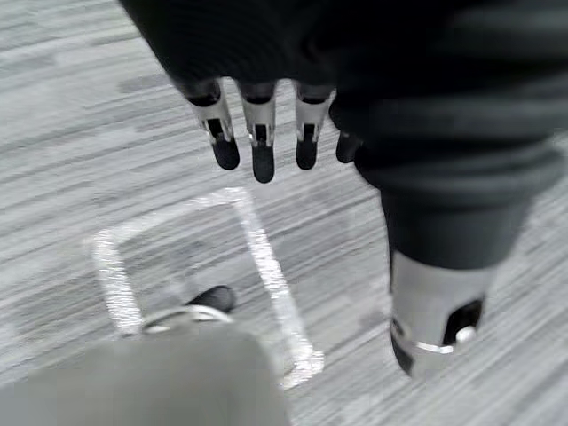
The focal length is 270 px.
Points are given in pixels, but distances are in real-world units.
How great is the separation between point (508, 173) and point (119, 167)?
2.025 feet

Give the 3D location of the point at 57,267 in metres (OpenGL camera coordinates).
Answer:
(-0.419, -0.086, -0.474)

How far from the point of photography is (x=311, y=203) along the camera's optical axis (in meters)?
0.60

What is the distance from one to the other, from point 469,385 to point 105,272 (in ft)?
2.69

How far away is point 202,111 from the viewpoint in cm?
12.1

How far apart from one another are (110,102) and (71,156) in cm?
13.1

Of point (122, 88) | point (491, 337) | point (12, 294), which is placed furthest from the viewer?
point (491, 337)

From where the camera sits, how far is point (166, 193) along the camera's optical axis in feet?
1.75

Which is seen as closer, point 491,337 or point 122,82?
point 122,82

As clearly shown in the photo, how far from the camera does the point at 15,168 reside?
18.98 inches

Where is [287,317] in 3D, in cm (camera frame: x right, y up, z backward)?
(-1.1, -20.1, -54.8)

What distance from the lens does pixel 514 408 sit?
651mm

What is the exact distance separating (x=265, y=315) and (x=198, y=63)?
52.4 cm

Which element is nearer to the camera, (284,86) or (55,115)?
(55,115)

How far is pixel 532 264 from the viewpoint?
2.441ft

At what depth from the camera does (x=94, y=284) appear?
482mm

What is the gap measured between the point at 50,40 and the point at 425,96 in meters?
0.79

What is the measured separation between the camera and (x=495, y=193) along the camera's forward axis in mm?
36

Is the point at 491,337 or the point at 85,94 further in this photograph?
the point at 491,337

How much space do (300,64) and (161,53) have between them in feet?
0.12

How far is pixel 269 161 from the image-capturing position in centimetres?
16.4

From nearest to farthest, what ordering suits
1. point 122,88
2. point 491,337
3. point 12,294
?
1. point 12,294
2. point 122,88
3. point 491,337

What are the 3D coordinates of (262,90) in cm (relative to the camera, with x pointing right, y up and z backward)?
(-1.3, 5.3, -11.1)
